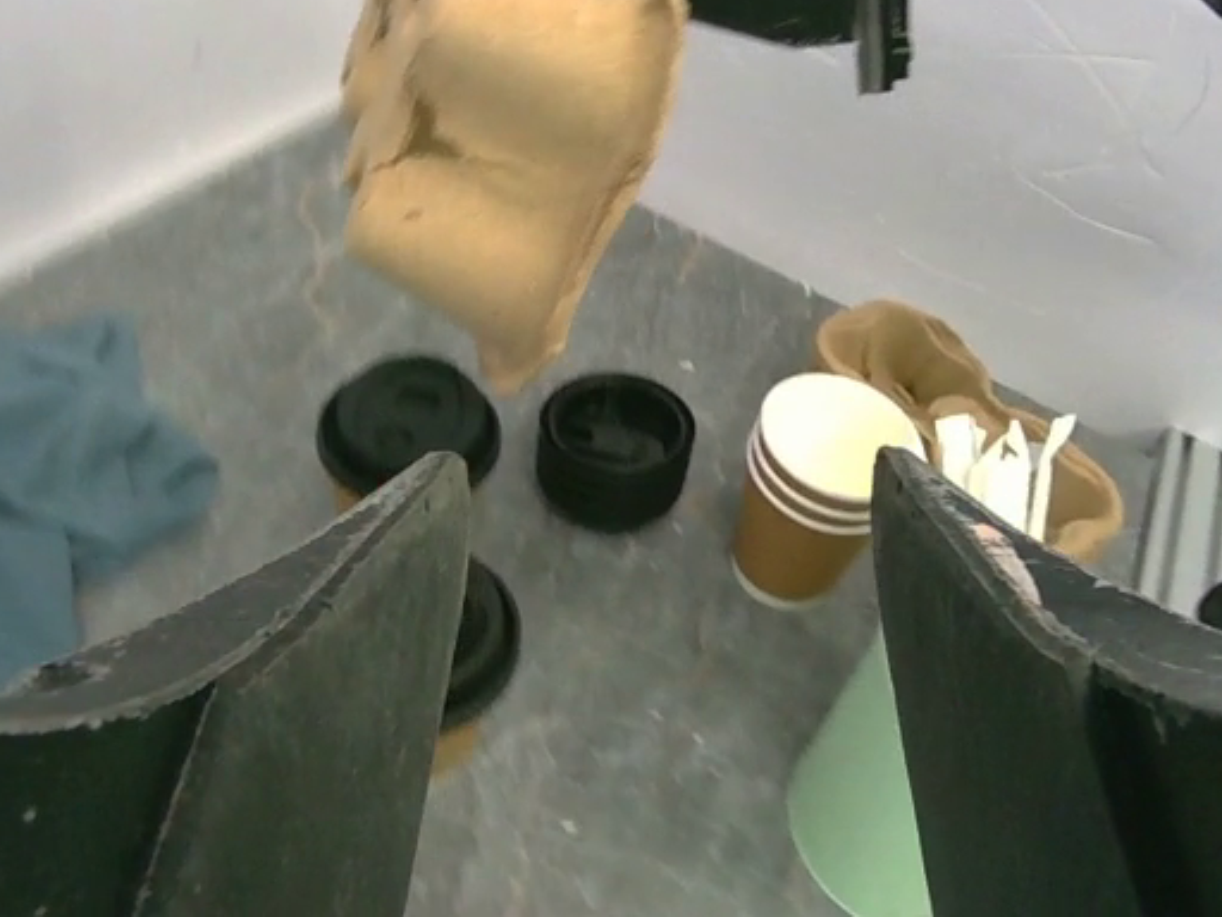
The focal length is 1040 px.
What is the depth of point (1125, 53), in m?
0.673
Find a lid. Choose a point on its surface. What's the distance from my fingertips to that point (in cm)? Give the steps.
Where the fingertips would meet: at (666, 476), depth: about 14.9 cm
Lid: at (406, 414), depth: about 50.0 cm
Ahead = object depth - fingertip depth = 50.0 - 14.9 = 35.1 cm
Right of the fingertips: about -13.0 cm
Down from the fingertips: about 1.4 cm
Total distance = sqrt(ahead^2 + right^2 + down^2) = sqrt(35.1^2 + (-13.0)^2 + 1.4^2) = 37.5 cm
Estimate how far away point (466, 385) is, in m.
0.521
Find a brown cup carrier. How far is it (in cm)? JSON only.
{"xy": [884, 342], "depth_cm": 70.2}
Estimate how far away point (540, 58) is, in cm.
19.8
